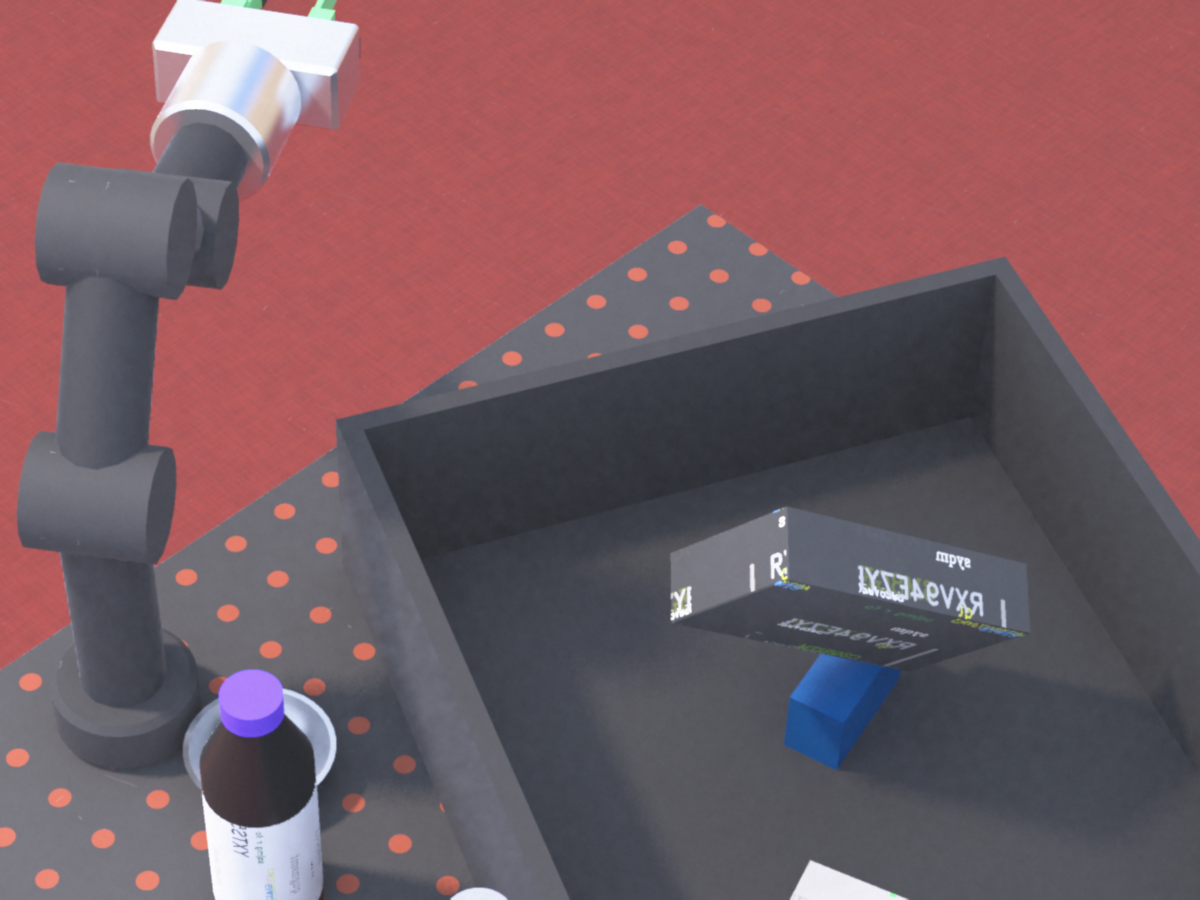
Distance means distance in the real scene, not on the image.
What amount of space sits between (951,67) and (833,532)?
211.9cm

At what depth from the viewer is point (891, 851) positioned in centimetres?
149.3

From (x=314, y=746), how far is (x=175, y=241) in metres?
0.301

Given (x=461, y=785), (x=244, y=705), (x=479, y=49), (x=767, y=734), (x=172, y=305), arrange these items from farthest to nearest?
(x=479, y=49)
(x=172, y=305)
(x=767, y=734)
(x=461, y=785)
(x=244, y=705)

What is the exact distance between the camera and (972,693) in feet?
5.142

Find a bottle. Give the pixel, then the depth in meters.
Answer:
(260,797), 1.359 meters

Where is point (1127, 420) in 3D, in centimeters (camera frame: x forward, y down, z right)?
(304.0, -3.1, 56.1)

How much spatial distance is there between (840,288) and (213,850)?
185.6 centimetres

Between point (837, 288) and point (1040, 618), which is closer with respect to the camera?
point (1040, 618)

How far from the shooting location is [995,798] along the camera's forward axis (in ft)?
4.984

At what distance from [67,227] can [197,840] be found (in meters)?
0.337

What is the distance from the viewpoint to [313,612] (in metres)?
1.596

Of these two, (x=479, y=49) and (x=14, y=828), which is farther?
(x=479, y=49)

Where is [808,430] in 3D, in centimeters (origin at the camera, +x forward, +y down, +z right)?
(166.6, -1.1, 12.1)

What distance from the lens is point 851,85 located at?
3409mm

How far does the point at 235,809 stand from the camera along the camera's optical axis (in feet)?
4.474

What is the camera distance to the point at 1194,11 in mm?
3528

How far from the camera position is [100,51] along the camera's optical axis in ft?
11.181
